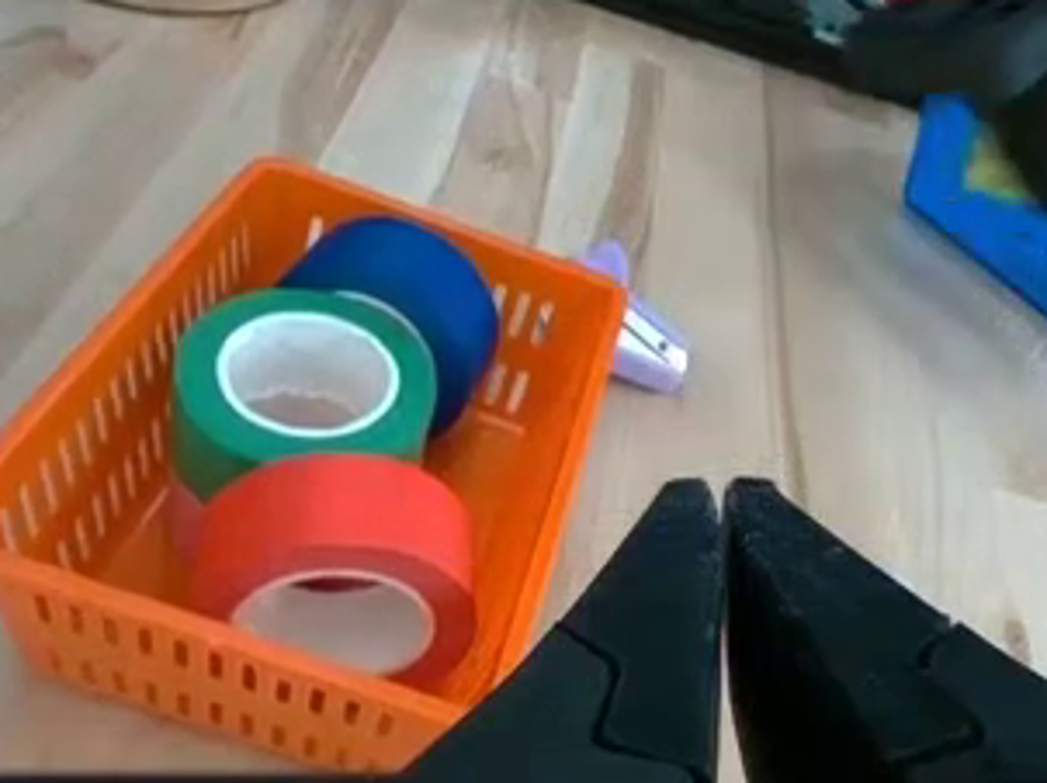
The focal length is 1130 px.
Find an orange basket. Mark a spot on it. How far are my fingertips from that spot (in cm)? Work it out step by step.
Where the fingertips would meet: pixel (748, 544), depth ≈ 10.9 cm
Orange basket: pixel (60, 621), depth ≈ 21.4 cm
Ahead = object depth − fingertip depth = 21.4 − 10.9 = 10.5 cm
Right of the fingertips ≈ -12.1 cm
Down from the fingertips ≈ 3.3 cm
Total distance = √(ahead² + right² + down²) = √(10.5² + (-12.1)² + 3.3²) = 16.4 cm
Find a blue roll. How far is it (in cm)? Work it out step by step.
Position in the image: (410, 285)
Opposite edges: (331, 229), (484, 375)
Size in the image = √((484 − 331)² + (375 − 229)²) = 211 px
Actual size ≈ 5.6 cm
Distance = focal length × actual size / size in the image = 1130 × 5.6 / 211 = 30.0 cm
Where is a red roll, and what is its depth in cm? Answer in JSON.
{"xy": [338, 549], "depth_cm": 22.1}
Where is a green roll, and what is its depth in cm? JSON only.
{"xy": [303, 386], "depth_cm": 27.1}
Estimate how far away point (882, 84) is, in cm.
32.5
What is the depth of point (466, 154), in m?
0.458
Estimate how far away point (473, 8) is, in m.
0.557
